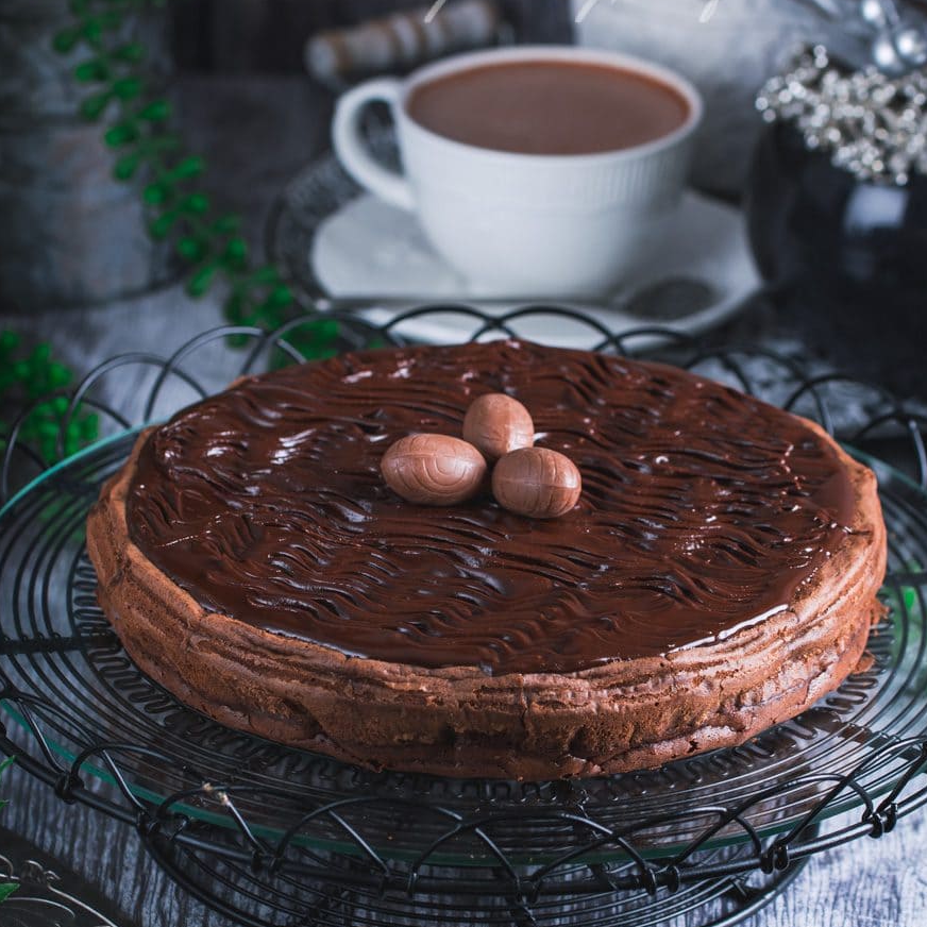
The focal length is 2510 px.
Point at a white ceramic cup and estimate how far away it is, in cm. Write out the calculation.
Pixel: (524, 190)
Endpoints: (336, 152), (668, 213)
Span in the image = √((668 - 336)² + (213 - 152)²) = 338 px
Real span ≈ 11.8 cm
Depth = focal length · real span / span in the image = 2510 · 11.8 / 338 = 87.6 cm
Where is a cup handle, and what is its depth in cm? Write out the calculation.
Pixel: (358, 146)
Endpoints: (355, 88), (386, 201)
Span in the image = √((386 - 355)² + (201 - 88)²) = 117 px
Real span ≈ 4.3 cm
Depth = focal length · real span / span in the image = 2510 · 4.3 / 117 = 92.2 cm
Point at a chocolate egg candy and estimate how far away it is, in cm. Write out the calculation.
Pixel: (434, 469)
Endpoints: (381, 465), (486, 474)
Span in the image = √((486 - 381)² + (474 - 465)²) = 105 px
Real span ≈ 2.9 cm
Depth = focal length · real span / span in the image = 2510 · 2.9 / 105 = 69.3 cm
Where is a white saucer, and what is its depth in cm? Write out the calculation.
Pixel: (416, 273)
Endpoints: (314, 270), (760, 283)
Span in the image = √((760 - 314)² + (283 - 270)²) = 446 px
Real span ≈ 16.3 cm
Depth = focal length · real span / span in the image = 2510 · 16.3 / 446 = 91.7 cm
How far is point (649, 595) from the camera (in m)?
0.656
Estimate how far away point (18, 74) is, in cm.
89.0
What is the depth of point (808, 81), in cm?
84.0
